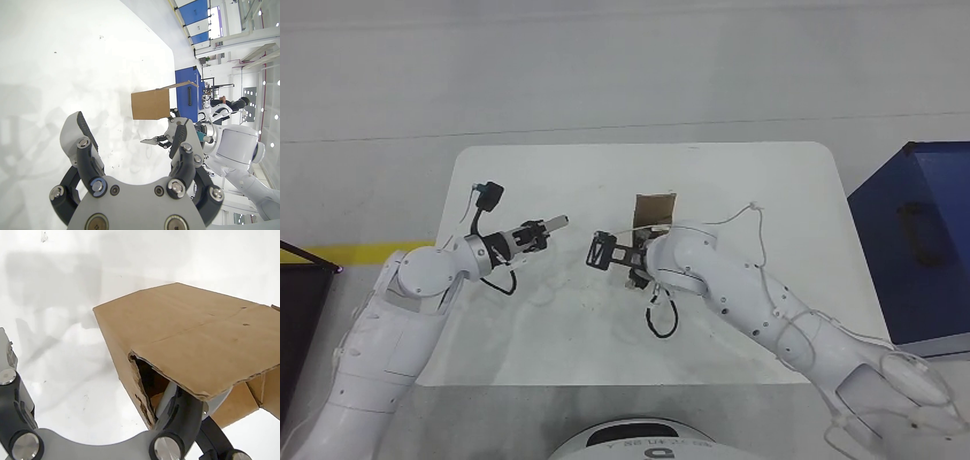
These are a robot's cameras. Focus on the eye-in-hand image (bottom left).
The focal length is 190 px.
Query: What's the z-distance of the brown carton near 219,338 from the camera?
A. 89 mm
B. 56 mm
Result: A
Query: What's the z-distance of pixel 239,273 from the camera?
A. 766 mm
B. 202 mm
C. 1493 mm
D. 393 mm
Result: B
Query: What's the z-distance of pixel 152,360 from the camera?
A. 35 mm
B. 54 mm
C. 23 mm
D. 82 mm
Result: D
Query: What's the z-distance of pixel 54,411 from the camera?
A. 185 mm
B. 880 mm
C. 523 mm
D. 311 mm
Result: A
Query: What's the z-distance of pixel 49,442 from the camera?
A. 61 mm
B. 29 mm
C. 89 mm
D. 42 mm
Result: A
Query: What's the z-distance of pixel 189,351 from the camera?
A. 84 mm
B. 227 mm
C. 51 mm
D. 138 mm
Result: A
